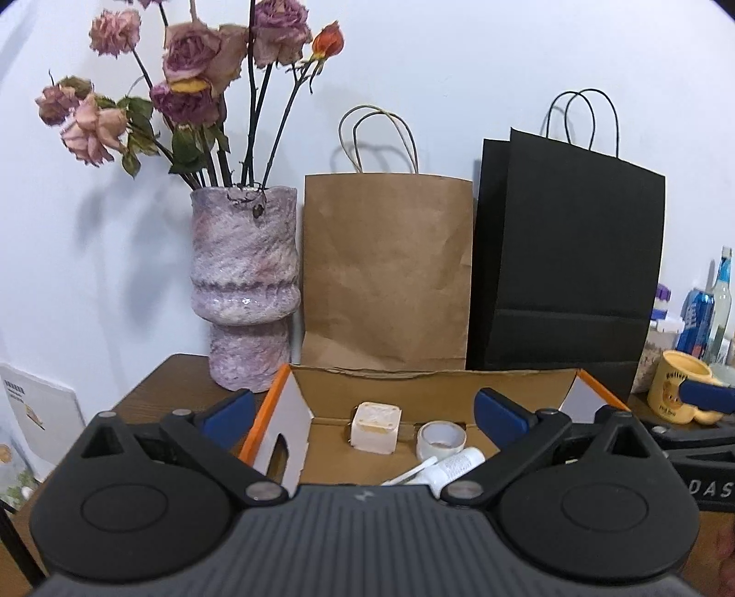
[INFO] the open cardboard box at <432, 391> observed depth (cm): 33.6
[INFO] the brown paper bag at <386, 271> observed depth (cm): 39.2
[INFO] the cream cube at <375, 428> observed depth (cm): 29.7
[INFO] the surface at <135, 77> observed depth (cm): 36.6
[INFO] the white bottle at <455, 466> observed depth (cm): 25.6
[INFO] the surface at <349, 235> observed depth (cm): 39.5
